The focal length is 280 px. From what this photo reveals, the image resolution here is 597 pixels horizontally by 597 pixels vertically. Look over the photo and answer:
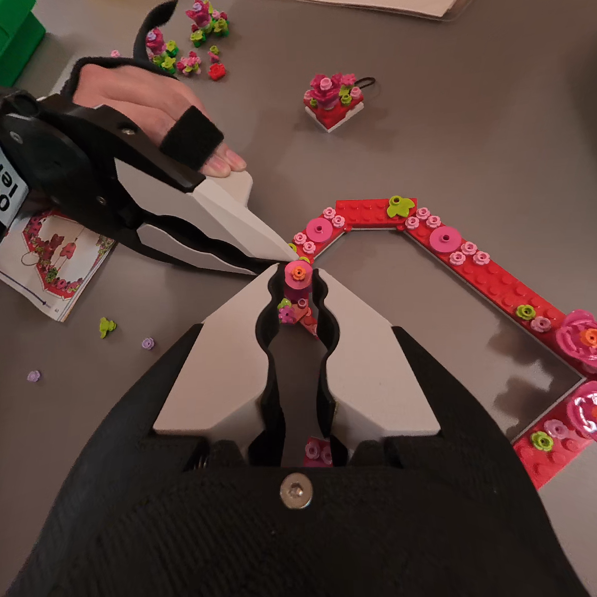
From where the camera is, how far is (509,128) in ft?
0.574

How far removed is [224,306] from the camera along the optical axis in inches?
4.19

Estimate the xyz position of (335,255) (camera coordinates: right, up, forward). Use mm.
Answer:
(23, 28, 179)

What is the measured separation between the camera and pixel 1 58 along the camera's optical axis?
33.0 centimetres

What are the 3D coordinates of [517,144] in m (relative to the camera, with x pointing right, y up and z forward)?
(0.134, 0.095, 0.171)

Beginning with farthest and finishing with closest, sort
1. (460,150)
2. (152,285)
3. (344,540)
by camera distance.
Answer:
(152,285) > (460,150) > (344,540)

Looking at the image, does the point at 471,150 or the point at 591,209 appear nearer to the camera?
the point at 591,209

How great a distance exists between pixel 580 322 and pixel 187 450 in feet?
0.488

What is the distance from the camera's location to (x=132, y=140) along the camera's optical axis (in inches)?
5.00

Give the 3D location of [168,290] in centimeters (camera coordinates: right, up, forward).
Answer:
(-9.5, 0.6, 20.3)

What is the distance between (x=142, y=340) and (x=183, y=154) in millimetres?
125

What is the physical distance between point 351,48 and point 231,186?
0.570ft

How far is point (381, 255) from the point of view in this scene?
0.562 feet

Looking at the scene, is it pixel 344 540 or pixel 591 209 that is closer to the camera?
pixel 344 540

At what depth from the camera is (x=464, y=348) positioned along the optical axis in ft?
0.479

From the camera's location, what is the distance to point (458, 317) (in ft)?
0.496

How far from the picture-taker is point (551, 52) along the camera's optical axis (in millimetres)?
183

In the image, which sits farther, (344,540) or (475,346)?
(475,346)

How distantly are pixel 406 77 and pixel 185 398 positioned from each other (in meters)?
0.257

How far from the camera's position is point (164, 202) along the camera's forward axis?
0.146 metres

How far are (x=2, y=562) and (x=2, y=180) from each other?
0.740 ft

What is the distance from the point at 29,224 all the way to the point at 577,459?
41.9 cm

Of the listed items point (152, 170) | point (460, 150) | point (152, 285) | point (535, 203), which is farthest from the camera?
point (152, 285)
